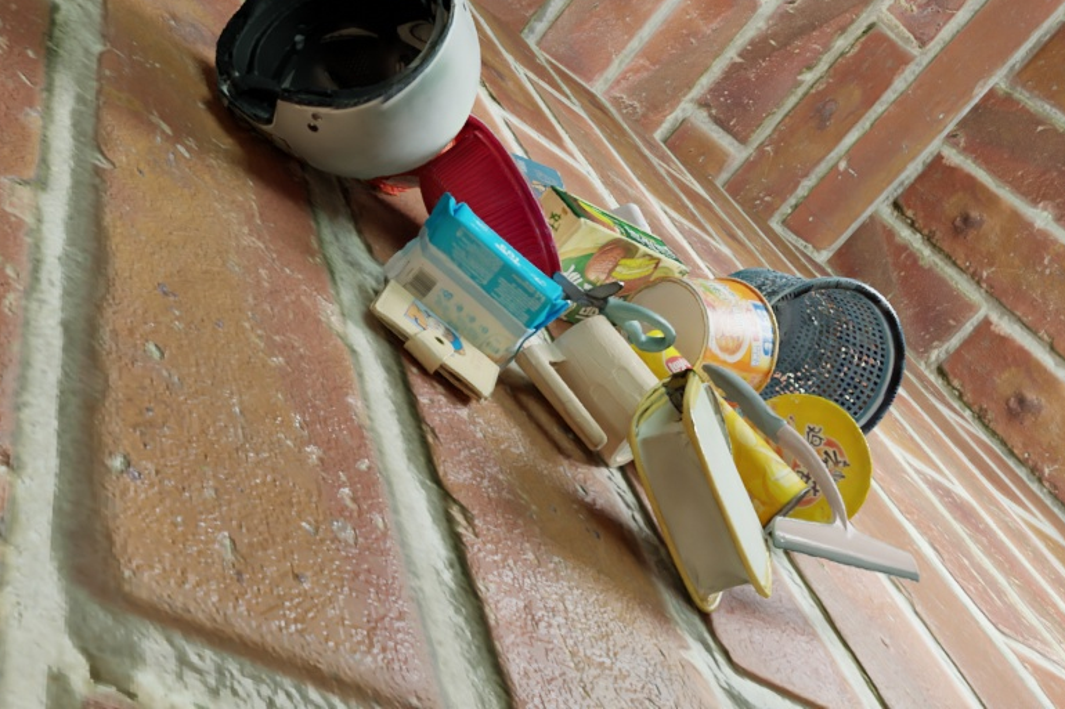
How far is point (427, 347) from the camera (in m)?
0.979
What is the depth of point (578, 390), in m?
1.029
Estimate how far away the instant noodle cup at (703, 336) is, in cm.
135.7
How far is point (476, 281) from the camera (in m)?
1.028
